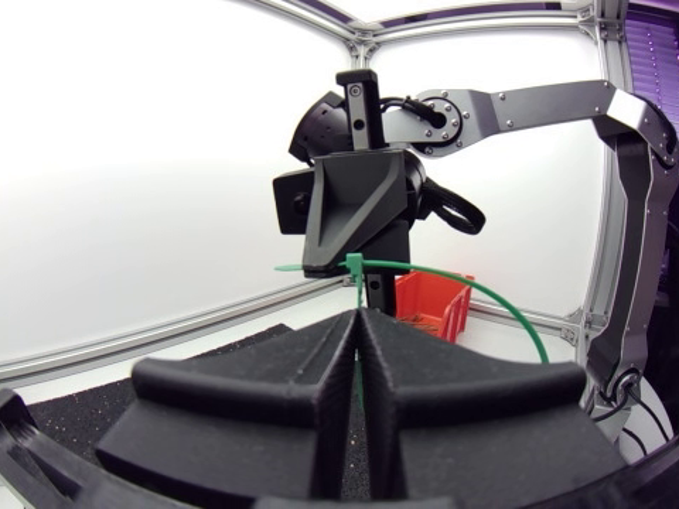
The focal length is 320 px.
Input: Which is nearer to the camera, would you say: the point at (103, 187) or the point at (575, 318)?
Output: The point at (103, 187).
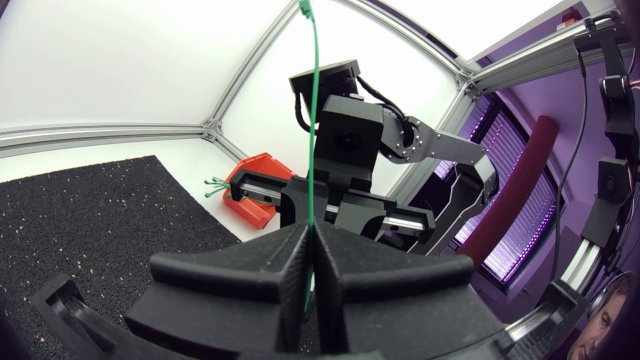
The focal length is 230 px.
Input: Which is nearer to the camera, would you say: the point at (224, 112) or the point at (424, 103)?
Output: The point at (424, 103).
